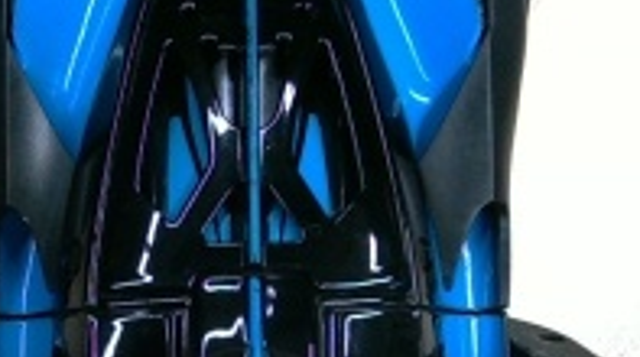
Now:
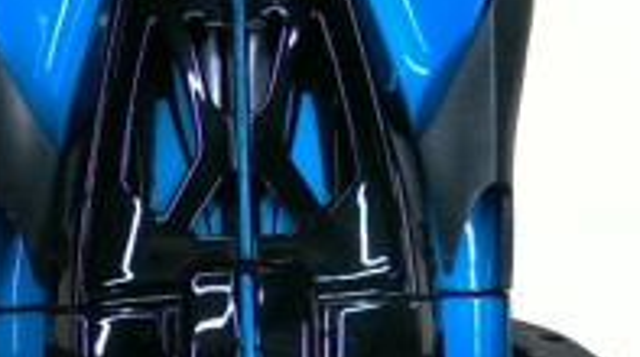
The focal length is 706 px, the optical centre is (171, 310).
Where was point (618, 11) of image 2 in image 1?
[543, 117]
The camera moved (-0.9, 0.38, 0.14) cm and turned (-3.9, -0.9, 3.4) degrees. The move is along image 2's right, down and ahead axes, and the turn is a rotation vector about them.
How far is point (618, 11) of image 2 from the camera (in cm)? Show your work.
In image 1: (543, 117)
Lens distortion: small
Corrected for the turn = (543, 117) rotated by (3.9, 0.9, -3.4) degrees = (552, 39)
Shift in x = 552 - 618 = -66 px
Pixels from centre = 552 - 171 = 381 px
Depth = (focal length * move right - pixels from centre * move ahead) / shift = (706 * (-0.9) - 381 * 0.14) / (-66) = (-635.4 - 53.34) / (-66) = -688.74 / (-66) = 10.4 cm
